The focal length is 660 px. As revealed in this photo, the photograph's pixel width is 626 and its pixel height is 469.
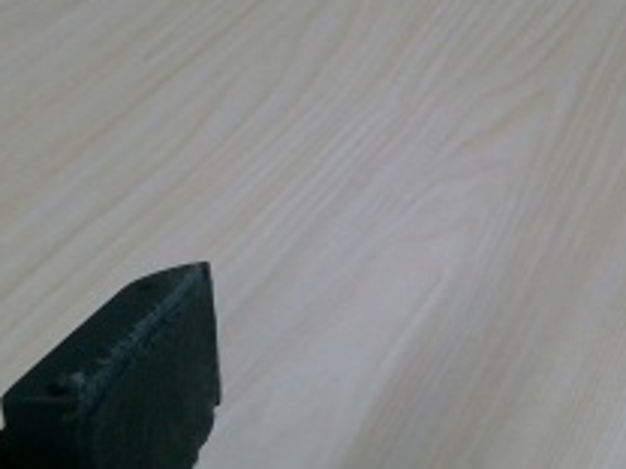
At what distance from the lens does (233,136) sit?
31.9 centimetres

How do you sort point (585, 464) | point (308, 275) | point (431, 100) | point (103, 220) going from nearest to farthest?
point (585, 464) < point (308, 275) < point (103, 220) < point (431, 100)

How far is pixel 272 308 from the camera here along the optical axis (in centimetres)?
26.3

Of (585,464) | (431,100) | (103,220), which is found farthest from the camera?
(431,100)

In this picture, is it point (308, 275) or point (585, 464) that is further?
point (308, 275)

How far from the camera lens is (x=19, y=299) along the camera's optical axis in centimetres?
27.6

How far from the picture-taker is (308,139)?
31.5 centimetres

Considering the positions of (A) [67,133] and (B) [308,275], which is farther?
(A) [67,133]

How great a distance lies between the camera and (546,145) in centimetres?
30.2

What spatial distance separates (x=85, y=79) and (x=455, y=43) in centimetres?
19.0

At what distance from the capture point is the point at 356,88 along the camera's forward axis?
33.3cm

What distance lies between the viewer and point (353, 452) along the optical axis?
0.23 m

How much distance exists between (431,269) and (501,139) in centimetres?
8.2

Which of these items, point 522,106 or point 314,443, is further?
point 522,106

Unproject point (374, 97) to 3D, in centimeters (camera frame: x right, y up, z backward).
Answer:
(3.2, 6.8, -32.8)

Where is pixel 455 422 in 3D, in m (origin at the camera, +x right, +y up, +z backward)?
(0.052, -0.068, -0.230)

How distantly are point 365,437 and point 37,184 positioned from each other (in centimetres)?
18.5

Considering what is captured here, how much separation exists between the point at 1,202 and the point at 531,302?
0.755 ft

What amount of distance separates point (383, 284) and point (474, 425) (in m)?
0.07

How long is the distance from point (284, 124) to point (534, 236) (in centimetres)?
13.0

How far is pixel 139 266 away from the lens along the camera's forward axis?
0.920ft

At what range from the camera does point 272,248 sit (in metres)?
0.28

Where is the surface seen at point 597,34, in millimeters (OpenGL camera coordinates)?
(157, 111, -346)
